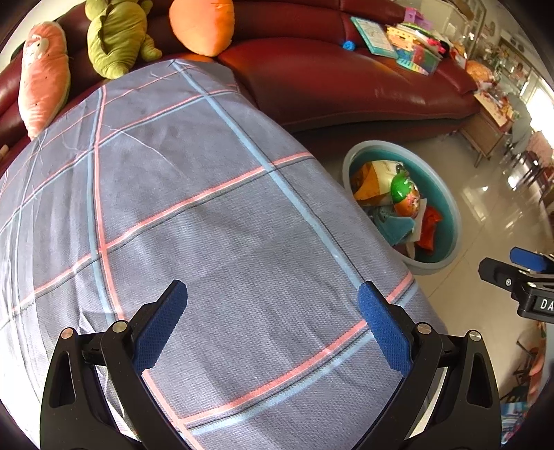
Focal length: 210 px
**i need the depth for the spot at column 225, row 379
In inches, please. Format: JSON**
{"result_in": 4.2}

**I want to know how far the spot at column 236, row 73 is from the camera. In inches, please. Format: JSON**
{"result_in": 17.8}

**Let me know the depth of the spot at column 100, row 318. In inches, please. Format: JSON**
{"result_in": 4.4}

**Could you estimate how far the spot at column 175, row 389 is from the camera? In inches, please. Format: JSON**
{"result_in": 3.9}

